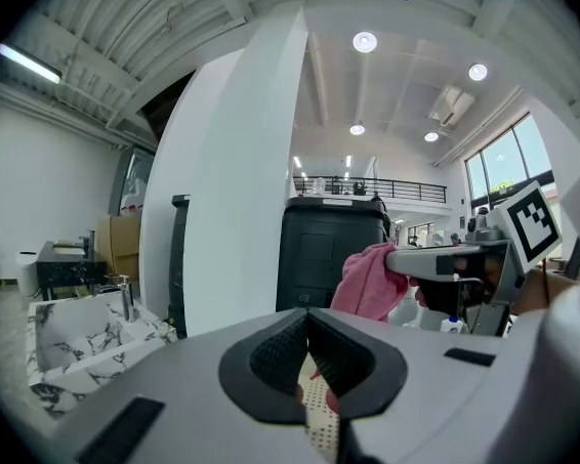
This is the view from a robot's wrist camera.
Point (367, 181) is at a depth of 207.4 inches.
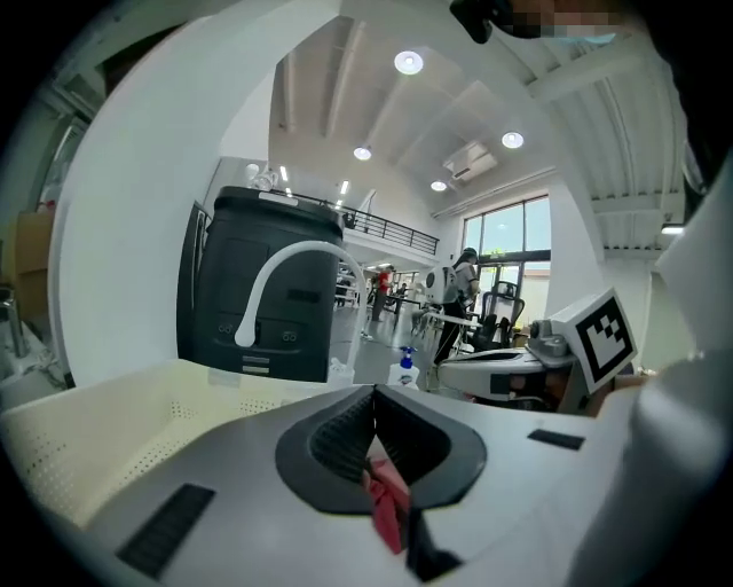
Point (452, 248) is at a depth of 226.7 inches.
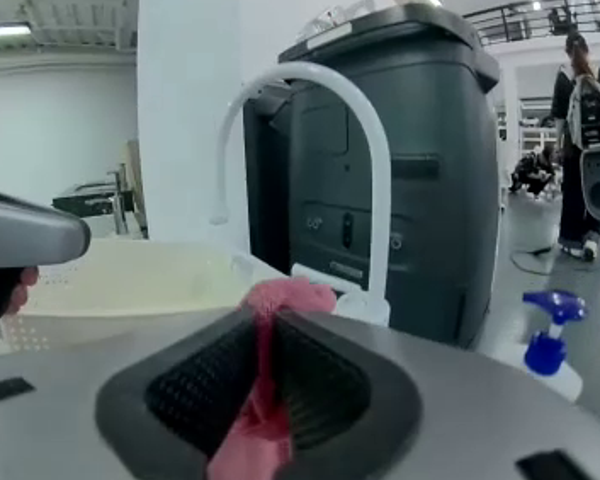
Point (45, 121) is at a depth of 87.8 inches.
